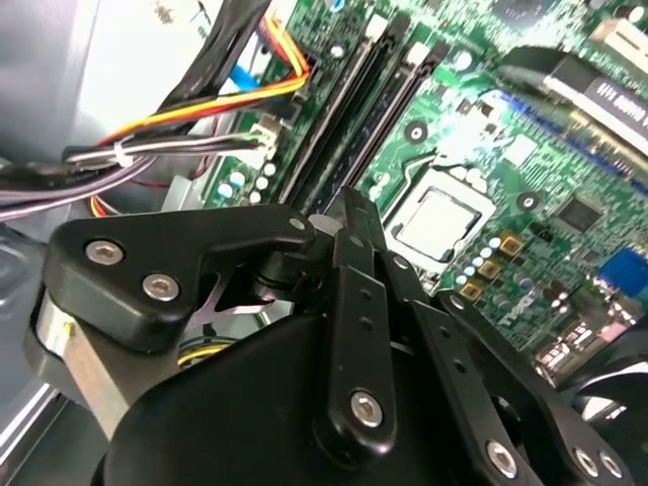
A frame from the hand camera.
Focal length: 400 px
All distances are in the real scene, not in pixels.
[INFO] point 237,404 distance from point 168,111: 12 cm.
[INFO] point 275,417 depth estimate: 6 cm.
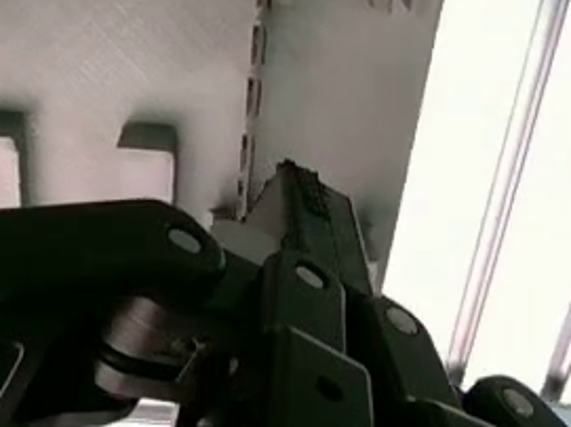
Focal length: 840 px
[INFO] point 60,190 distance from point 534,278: 16 cm.
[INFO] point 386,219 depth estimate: 28 cm.
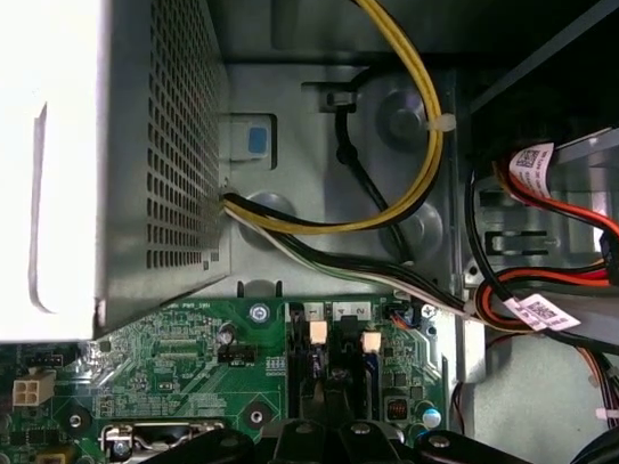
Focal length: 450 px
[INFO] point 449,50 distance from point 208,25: 11 cm.
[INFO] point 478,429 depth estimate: 21 cm.
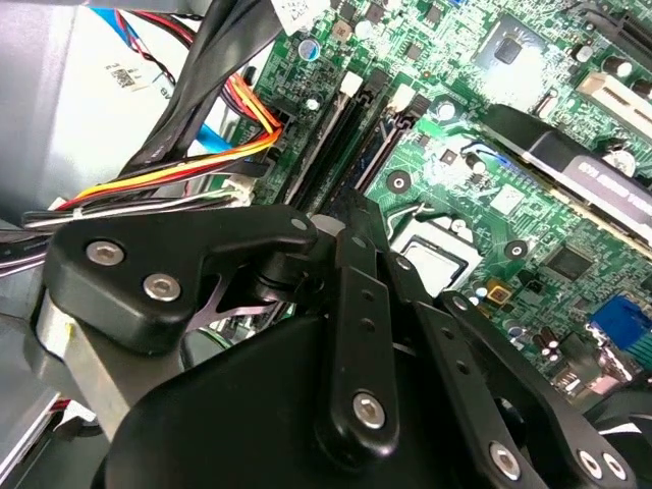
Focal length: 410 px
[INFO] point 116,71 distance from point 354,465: 14 cm.
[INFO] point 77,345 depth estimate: 7 cm.
